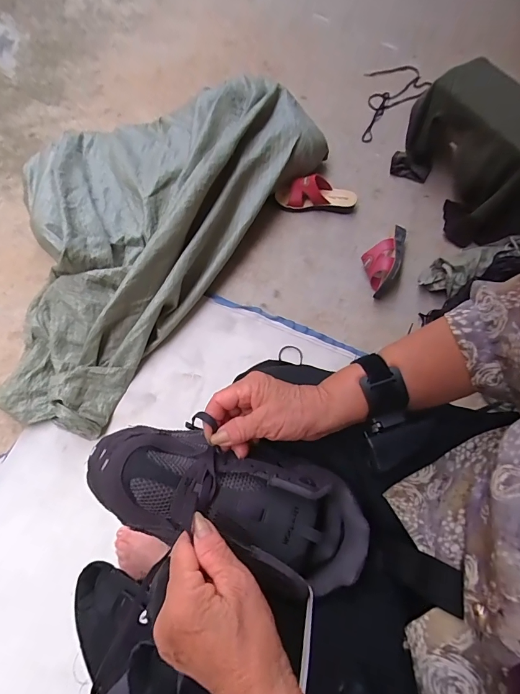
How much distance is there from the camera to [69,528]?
2.430 ft

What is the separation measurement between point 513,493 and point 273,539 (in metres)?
0.197

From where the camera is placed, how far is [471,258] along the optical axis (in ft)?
3.073

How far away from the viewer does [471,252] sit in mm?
955

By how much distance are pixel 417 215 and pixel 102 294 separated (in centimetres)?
93.6

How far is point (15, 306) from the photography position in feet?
3.084

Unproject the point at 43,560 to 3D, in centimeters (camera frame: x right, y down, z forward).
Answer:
(-42.7, 42.2, 72.0)

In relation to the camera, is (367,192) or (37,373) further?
(367,192)

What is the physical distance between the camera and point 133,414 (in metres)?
0.826

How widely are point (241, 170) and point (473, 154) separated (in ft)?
2.077

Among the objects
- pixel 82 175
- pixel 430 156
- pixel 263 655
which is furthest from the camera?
pixel 430 156

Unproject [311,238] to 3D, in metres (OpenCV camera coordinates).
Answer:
(0.147, -0.310, 1.049)

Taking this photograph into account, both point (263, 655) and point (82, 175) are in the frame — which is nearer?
point (263, 655)

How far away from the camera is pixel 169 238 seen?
82.9 cm

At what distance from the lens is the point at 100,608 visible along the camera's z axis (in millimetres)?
601

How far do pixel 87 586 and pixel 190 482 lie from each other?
456 millimetres

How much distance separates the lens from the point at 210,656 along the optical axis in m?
0.218

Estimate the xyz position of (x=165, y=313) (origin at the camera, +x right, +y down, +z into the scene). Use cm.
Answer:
(-22.8, -8.2, 89.0)

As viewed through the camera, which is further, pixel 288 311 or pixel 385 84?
pixel 385 84

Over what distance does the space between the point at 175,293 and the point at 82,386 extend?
292 millimetres

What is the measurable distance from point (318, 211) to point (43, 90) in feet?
3.731

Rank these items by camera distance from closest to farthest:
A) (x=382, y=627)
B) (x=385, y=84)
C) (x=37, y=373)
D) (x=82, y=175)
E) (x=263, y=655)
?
(x=263, y=655) → (x=382, y=627) → (x=37, y=373) → (x=82, y=175) → (x=385, y=84)

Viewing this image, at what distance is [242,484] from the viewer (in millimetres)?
338
